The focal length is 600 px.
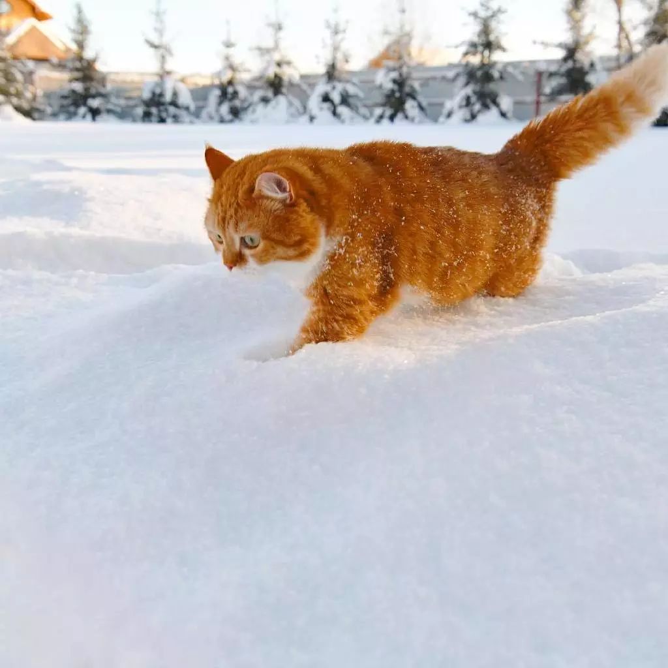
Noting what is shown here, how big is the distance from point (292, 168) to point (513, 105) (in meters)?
15.2

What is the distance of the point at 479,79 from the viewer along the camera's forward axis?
1461 centimetres

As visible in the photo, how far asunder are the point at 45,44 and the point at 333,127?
38.9 ft

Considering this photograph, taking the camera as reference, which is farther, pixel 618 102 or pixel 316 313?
pixel 618 102

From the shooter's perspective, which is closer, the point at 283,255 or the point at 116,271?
the point at 283,255

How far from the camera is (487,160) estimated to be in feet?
5.04

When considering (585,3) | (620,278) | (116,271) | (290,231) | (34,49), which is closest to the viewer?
(290,231)

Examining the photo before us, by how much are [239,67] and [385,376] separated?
1898 cm

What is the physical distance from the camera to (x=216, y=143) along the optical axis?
678 cm

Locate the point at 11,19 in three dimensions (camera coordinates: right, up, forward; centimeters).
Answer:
(-947, 924, 1767)

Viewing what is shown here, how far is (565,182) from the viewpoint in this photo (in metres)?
3.70

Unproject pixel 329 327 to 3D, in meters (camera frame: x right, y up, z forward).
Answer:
(-0.01, 0.01, 1.23)

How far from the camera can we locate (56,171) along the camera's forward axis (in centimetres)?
393

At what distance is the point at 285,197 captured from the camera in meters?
1.23

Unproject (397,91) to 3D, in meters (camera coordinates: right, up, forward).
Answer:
(1.65, 6.30, 15.61)

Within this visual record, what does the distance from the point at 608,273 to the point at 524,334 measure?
70cm

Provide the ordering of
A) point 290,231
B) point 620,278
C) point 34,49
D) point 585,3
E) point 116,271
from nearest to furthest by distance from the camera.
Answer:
point 290,231
point 620,278
point 116,271
point 585,3
point 34,49

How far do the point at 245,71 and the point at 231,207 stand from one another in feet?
61.4

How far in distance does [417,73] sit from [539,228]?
16.1 meters

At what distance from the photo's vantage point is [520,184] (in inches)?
59.6

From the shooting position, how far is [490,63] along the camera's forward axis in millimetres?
14719

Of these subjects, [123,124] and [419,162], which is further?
[123,124]

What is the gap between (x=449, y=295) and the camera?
1415 mm
